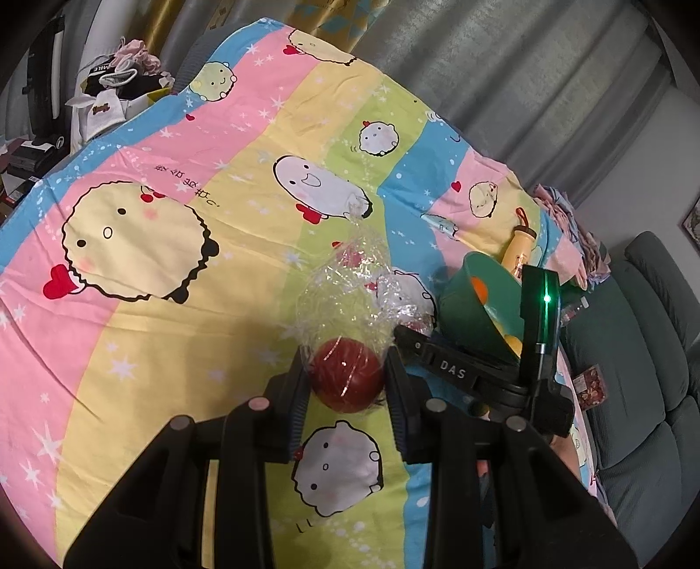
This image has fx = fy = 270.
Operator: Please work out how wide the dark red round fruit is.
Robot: Approx. 3.1 cm
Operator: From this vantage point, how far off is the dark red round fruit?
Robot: Approx. 9.7 cm
